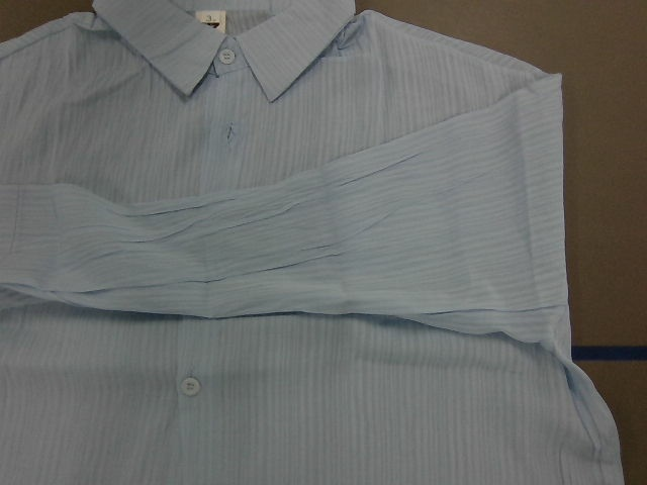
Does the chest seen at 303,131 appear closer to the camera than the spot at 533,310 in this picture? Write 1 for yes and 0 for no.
0
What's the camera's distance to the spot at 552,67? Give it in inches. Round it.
Its depth is about 15 in.
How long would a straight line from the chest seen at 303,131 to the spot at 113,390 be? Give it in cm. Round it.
Straight line: 23 cm.
